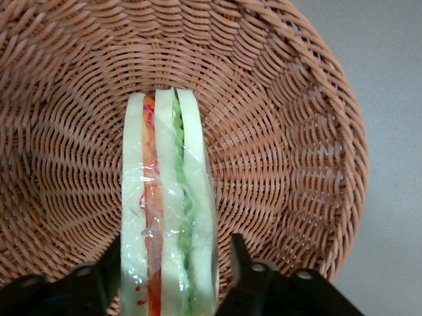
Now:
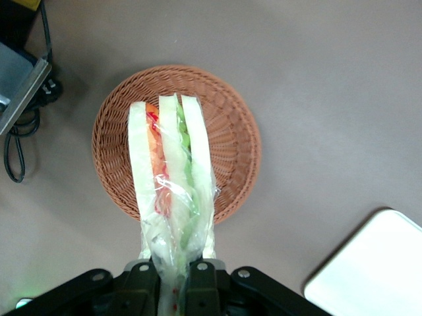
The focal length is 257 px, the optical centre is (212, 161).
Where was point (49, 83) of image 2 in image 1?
out of view
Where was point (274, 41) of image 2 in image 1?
out of view
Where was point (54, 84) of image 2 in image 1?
out of view
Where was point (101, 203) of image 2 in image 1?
hidden
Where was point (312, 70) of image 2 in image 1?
out of view
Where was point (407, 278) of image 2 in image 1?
out of view
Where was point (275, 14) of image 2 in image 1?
out of view
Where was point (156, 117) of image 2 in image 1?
moved
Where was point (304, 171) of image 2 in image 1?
out of view
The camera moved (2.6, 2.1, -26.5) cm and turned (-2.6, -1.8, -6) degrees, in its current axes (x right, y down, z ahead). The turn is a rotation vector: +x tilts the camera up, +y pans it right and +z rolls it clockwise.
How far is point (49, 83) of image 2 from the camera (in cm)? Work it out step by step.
Same point in image 1: out of view, so can't triangulate
Depth by eye ≈ 45.5 cm
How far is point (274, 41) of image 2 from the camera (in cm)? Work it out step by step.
Same point in image 1: out of view, so can't triangulate
Depth by eye ≈ 44.1 cm
